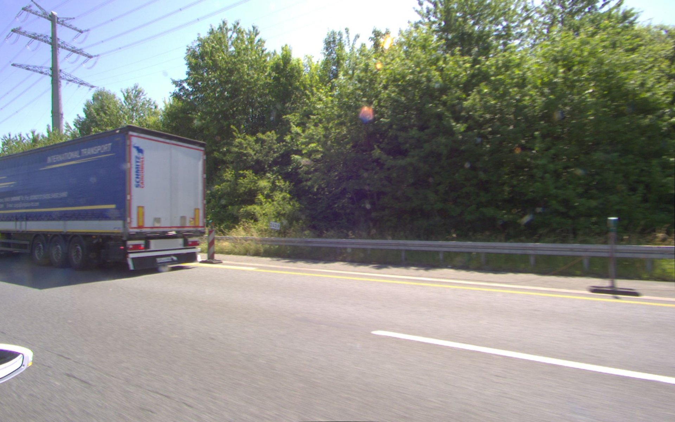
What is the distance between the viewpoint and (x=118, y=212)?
9.61m

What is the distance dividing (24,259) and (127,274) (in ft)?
26.5

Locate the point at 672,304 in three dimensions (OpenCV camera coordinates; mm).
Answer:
(5884, 1477, 6082)

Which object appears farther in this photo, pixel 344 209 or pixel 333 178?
pixel 344 209

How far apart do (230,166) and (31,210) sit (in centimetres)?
1035

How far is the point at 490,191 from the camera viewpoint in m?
16.4

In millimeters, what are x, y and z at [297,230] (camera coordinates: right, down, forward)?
(-2078, 638, 17565)

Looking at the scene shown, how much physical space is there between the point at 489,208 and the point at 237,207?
42.4ft

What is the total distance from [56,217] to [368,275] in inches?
413

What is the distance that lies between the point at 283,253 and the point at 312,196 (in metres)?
4.35

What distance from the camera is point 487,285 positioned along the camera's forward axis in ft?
26.1

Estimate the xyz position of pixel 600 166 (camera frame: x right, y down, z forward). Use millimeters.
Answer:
(8547, -1590, 11232)

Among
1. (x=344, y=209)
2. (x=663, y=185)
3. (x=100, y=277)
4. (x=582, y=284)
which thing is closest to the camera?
(x=582, y=284)

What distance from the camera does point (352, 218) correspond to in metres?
18.2

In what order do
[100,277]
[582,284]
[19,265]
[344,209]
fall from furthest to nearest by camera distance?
[344,209]
[19,265]
[100,277]
[582,284]

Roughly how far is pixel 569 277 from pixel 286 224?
40.4 ft

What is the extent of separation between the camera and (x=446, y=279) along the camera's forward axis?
8876 millimetres

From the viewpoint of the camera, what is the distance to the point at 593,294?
22.7 feet

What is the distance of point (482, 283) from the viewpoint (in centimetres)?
808

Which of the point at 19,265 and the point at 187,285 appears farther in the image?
the point at 19,265

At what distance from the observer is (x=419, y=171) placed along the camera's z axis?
1446 cm

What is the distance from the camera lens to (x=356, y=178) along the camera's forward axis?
17.4 meters

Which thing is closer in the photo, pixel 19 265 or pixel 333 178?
pixel 19 265
